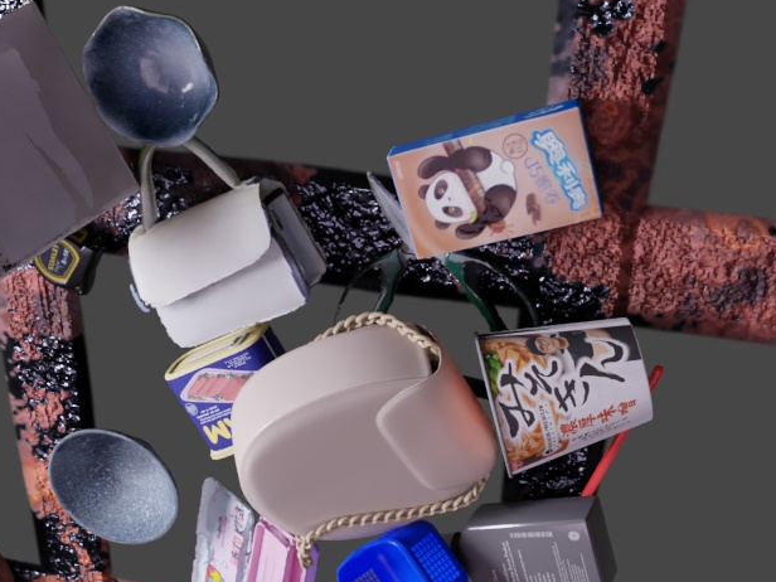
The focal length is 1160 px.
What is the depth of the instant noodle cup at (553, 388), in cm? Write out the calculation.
Edges: (490, 407), (646, 371)
True size ≈ 13.1 cm
Size in pixels = √((646 - 490)² + (407 - 371)²) = 160 px
Depth = focal length · true size / size in pixels = 1160 · 13.1 / 160 = 95.0 cm
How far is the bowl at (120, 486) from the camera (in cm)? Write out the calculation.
Edges: (51, 486), (176, 486)
True size ≈ 12.5 cm
Size in pixels = 176 - 51 = 125 px
Depth = focal length · true size / size in pixels = 1160 · 12.5 / 125 = 116.0 cm
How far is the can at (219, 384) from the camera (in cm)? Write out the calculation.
Edges: (184, 409), (284, 350)
True size ≈ 10.7 cm
Size in pixels = √((284 - 184)² + (409 - 350)²) = 116 px
Depth = focal length · true size / size in pixels = 1160 · 10.7 / 116 = 107.0 cm
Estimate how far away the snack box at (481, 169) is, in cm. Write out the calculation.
Edges: (401, 207), (590, 158)
True size ≈ 15.2 cm
Size in pixels = √((590 - 401)² + (207 - 158)²) = 195 px
Depth = focal length · true size / size in pixels = 1160 · 15.2 / 195 = 90.4 cm
